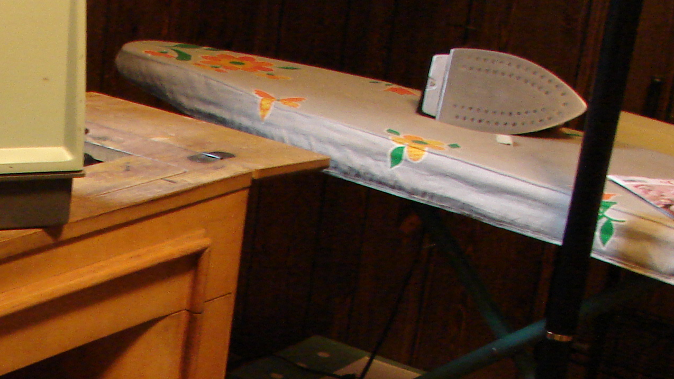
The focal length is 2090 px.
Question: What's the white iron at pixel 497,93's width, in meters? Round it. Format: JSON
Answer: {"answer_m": 0.1}

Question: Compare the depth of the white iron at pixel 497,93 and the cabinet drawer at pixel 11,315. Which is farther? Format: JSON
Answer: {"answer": "white iron"}

